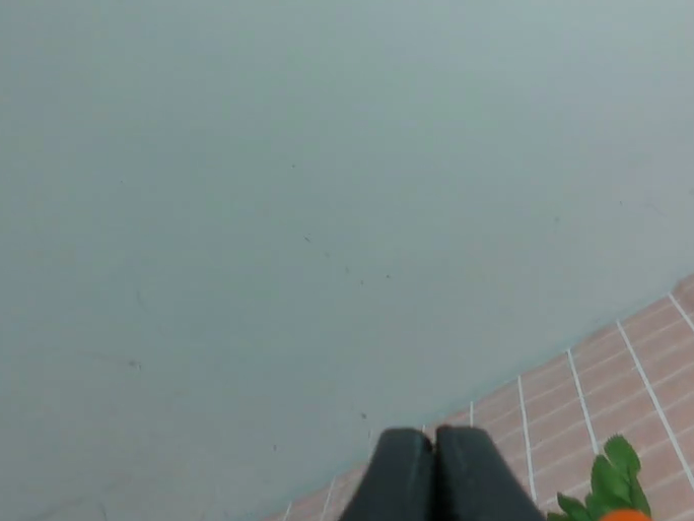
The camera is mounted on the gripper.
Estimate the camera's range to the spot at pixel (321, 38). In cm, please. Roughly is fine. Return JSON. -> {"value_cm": 73}
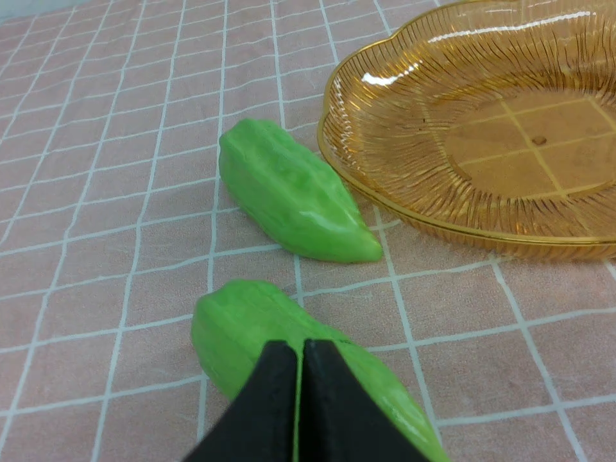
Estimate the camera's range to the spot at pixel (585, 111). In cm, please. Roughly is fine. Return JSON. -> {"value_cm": 36}
